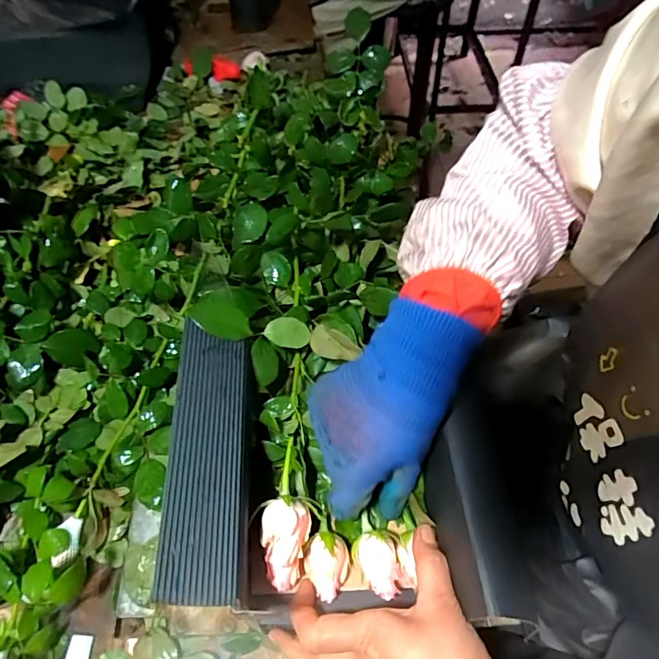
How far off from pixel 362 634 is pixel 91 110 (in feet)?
3.028

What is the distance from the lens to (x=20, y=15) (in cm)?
125.1

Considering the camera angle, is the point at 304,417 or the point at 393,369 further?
the point at 304,417

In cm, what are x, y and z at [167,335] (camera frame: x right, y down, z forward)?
(-18.5, 1.0, 53.5)

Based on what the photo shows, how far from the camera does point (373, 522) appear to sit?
0.375 metres

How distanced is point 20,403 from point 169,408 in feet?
0.560

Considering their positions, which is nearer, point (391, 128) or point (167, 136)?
point (167, 136)

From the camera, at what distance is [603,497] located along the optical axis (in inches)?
10.61

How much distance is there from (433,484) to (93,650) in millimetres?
338

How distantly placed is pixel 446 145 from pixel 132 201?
0.497m

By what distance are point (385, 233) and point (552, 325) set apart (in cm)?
22.0

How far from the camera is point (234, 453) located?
32.3 cm

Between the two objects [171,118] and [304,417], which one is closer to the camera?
[304,417]

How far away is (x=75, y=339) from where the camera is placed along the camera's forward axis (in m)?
0.531

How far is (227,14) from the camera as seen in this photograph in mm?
1269

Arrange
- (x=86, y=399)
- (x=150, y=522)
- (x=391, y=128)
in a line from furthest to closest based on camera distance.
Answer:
1. (x=391, y=128)
2. (x=86, y=399)
3. (x=150, y=522)

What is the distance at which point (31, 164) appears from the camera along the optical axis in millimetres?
796

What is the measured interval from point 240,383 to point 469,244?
0.625 feet

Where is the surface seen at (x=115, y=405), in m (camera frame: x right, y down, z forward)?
(-0.233, 0.085, 0.499)

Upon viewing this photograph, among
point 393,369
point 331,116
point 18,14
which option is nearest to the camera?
point 393,369

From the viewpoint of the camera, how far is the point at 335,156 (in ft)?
1.898

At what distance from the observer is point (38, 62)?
0.865m

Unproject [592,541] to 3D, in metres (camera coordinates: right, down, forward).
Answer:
(0.153, 0.126, 0.276)
